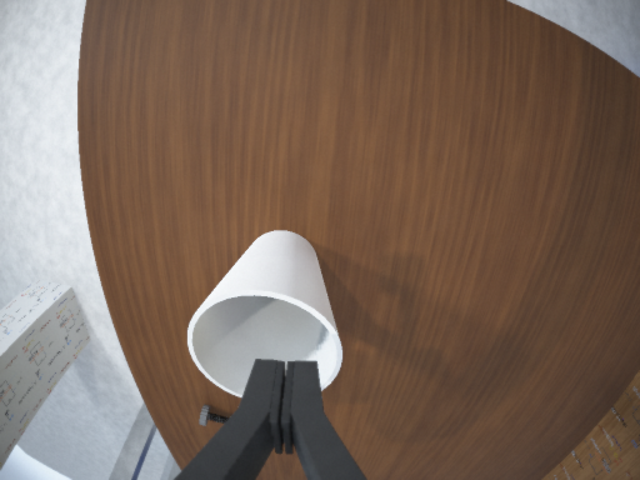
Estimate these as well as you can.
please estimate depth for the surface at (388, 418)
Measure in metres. about 0.357 m
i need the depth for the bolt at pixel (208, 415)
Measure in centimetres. about 33.1 cm
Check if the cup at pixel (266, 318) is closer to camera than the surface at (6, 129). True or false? true
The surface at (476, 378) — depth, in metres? about 0.333 m
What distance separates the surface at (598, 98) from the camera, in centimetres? about 19.8 cm
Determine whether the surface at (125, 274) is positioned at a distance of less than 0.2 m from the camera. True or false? false
